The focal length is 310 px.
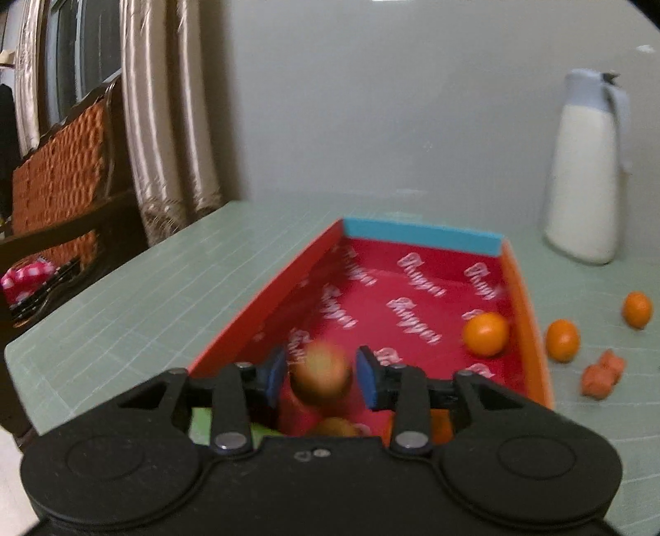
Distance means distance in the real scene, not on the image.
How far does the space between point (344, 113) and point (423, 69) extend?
0.166m

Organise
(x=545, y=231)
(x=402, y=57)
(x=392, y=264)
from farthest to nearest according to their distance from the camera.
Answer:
(x=402, y=57), (x=545, y=231), (x=392, y=264)

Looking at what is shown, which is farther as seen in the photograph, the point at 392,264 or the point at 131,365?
the point at 392,264

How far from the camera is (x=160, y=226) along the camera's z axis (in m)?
0.598

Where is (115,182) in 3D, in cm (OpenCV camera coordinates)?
(-50.7, -23.6, 60.1)

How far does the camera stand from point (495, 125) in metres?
0.406

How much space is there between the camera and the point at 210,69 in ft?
1.783

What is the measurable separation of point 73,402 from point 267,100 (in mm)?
596

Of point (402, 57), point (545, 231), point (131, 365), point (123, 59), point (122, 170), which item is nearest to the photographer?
point (131, 365)

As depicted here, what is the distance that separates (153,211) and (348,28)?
1.778 ft

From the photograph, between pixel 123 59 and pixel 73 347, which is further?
pixel 123 59

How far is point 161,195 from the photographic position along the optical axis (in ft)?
1.836

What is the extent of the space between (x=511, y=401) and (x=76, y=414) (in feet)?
0.862

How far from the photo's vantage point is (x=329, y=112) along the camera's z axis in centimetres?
51.0

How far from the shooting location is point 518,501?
1.39 inches

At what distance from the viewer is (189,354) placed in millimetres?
225

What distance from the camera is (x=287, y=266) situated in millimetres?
220

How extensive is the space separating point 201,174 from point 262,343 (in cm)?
51.4

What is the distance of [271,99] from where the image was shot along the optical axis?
0.537m

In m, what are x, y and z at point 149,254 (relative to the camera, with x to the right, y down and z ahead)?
(-0.263, -0.037, 0.415)

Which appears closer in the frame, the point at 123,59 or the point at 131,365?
the point at 131,365

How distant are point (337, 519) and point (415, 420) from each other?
3.6 centimetres

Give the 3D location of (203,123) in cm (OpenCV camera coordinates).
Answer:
(-24.8, -32.0, 54.4)
